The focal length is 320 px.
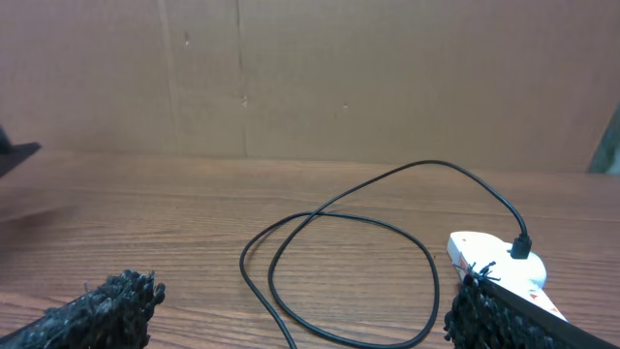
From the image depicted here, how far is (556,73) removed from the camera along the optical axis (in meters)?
0.537

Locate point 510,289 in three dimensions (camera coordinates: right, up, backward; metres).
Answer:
(0.170, -0.097, -0.261)

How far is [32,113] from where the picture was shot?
0.648 metres

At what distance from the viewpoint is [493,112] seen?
0.575 meters

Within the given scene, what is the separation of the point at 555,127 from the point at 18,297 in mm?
825

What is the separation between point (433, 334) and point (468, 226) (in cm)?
20.5

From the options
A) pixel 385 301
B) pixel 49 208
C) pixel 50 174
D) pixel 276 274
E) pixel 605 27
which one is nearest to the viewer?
pixel 385 301

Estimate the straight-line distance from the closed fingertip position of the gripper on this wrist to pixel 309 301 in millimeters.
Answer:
247

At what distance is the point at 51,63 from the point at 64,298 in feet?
1.661

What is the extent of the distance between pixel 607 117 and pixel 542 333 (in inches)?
28.08

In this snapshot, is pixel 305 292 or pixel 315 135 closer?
pixel 305 292

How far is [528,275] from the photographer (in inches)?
10.96

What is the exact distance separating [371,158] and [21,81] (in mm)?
715

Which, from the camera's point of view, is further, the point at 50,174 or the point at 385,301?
the point at 50,174

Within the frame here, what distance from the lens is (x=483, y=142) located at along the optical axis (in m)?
0.600

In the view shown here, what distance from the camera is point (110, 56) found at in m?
0.589

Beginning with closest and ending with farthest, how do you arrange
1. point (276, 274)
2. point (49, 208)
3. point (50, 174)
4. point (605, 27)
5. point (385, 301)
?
point (385, 301)
point (276, 274)
point (49, 208)
point (605, 27)
point (50, 174)

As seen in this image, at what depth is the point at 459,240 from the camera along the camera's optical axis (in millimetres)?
365

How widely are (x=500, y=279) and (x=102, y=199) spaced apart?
545 millimetres

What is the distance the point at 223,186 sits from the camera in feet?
1.773

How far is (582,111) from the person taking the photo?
56.0cm

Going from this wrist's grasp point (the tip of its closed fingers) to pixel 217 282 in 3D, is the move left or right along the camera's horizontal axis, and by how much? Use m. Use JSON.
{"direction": "left", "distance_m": 0.098}

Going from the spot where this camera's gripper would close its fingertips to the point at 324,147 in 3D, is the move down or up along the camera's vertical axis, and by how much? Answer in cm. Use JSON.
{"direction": "up", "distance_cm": 8.5}

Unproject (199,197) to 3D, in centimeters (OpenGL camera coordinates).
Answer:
(-17.4, -3.9, -50.5)

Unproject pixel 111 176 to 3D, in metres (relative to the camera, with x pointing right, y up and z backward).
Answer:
(-0.354, -0.007, -0.566)

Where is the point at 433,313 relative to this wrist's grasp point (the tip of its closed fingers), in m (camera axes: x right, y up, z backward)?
(0.124, -0.103, -0.212)

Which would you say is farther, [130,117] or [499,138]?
[130,117]
